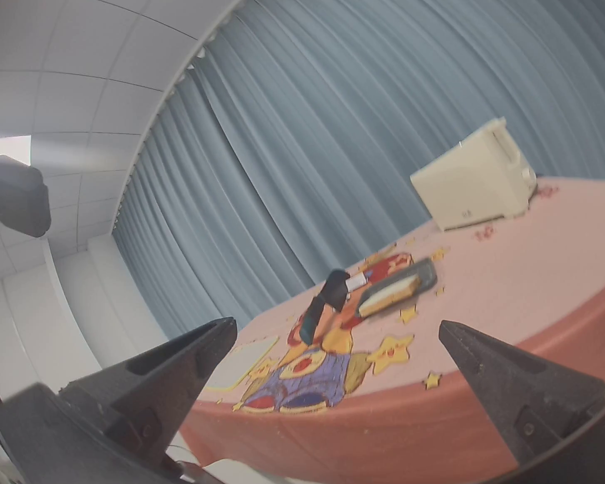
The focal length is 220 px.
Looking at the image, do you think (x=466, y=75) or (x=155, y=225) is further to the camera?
(x=155, y=225)

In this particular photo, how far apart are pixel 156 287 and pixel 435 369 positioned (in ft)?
11.269

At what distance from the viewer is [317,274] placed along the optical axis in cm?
140.5

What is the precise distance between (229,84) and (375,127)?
1173mm

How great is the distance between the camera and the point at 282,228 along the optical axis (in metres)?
1.423

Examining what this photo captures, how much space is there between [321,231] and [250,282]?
0.794 meters

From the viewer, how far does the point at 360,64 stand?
3.079ft

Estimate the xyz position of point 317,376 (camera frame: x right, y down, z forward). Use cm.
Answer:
(1.6, 19.4, 28.9)

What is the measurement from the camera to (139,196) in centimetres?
240.5

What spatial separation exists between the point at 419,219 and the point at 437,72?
81.1 cm

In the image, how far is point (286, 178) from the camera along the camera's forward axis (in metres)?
1.346

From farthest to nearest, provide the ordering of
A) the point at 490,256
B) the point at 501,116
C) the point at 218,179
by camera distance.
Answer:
1. the point at 218,179
2. the point at 501,116
3. the point at 490,256

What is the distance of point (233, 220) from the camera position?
5.411 ft

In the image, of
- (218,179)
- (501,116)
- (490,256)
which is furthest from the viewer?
(218,179)

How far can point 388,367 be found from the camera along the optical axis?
0.215m

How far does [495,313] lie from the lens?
0.522 ft

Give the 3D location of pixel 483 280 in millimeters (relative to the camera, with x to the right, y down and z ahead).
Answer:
(222, 55, 214)

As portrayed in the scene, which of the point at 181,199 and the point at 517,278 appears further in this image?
the point at 181,199

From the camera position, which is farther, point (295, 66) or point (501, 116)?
point (295, 66)

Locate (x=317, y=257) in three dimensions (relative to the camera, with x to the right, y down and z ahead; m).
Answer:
(0.094, 0.099, 1.404)

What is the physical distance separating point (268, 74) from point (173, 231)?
1.771m

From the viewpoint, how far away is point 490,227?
29.4 centimetres

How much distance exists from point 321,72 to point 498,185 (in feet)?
4.030
